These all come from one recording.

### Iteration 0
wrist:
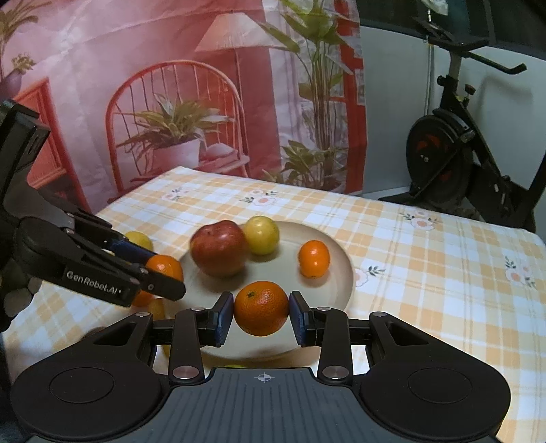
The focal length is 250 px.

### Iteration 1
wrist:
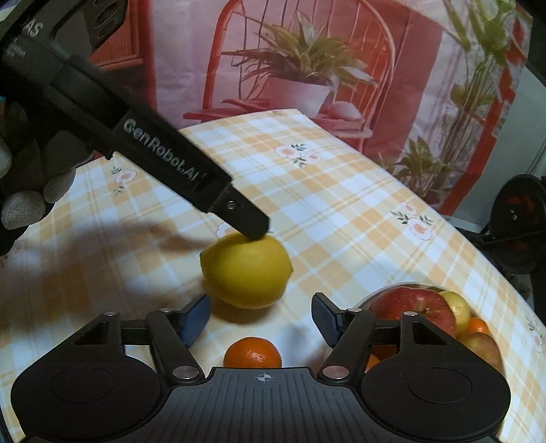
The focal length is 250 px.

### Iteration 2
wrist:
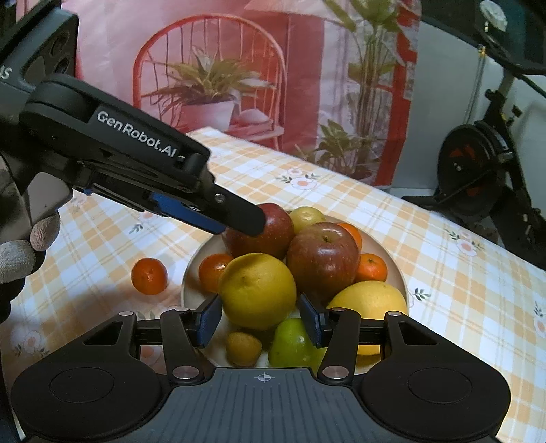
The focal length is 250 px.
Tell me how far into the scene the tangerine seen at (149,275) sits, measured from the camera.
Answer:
It's roughly 8.4 inches from the lens.
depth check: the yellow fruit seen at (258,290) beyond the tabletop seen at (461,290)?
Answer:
No.
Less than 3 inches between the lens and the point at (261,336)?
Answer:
No.
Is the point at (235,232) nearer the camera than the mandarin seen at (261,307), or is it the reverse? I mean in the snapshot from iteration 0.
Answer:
Looks like the mandarin seen at (261,307).
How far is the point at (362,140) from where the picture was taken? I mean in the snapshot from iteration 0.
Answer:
35.6 inches.
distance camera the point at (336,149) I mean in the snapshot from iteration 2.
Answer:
Depth: 31.2 inches.
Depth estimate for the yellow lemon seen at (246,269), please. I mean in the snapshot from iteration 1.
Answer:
Depth: 5.6 inches.
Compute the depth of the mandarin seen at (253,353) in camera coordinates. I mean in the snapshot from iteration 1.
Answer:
The depth is 5.5 inches.
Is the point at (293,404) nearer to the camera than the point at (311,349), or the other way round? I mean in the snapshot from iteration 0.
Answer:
Going with the point at (293,404).
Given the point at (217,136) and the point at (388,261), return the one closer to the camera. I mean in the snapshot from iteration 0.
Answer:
It's the point at (388,261).
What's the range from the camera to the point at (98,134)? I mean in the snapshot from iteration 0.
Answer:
Its depth is about 22.2 inches.
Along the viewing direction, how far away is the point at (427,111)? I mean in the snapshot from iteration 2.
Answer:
About 40.7 inches from the camera.
